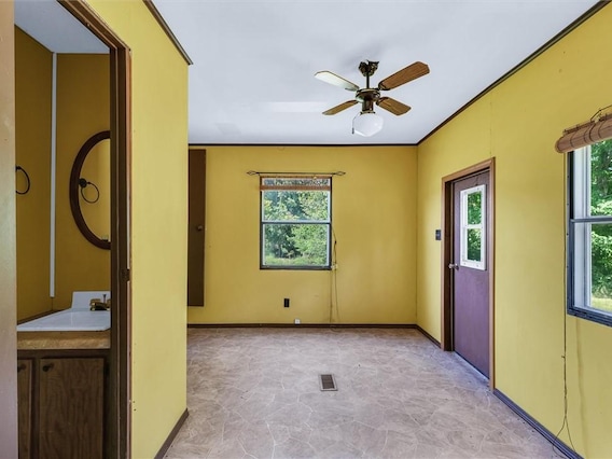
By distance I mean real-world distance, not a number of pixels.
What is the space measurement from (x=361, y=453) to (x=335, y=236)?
2880 millimetres

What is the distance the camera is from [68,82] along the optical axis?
2044 mm

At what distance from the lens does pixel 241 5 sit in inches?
70.5

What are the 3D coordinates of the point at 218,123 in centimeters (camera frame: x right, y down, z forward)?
(-102, -122, 370)

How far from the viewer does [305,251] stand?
462cm

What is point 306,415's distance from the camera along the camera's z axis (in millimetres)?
2394

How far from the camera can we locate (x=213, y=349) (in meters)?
3.70

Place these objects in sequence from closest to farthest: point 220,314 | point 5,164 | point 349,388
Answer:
1. point 5,164
2. point 349,388
3. point 220,314

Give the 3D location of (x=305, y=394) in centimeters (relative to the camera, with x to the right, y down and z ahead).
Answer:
(-1, 138, 268)

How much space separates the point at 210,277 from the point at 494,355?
3.46 meters

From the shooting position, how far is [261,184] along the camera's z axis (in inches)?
178

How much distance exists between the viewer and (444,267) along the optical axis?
3.76 metres

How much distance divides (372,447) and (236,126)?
3.39 meters

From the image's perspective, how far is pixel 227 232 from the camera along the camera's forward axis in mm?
4547

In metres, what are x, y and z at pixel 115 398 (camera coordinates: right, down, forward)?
(-0.90, 0.80, 1.50)

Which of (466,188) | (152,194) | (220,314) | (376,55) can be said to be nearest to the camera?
(152,194)

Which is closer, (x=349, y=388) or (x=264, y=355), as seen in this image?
(x=349, y=388)

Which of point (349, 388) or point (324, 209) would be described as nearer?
point (349, 388)

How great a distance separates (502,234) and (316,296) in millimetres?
2557

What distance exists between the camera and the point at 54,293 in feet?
6.67

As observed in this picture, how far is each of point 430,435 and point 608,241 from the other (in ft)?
5.33

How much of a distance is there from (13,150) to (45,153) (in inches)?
77.2

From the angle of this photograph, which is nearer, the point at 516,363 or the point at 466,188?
the point at 516,363
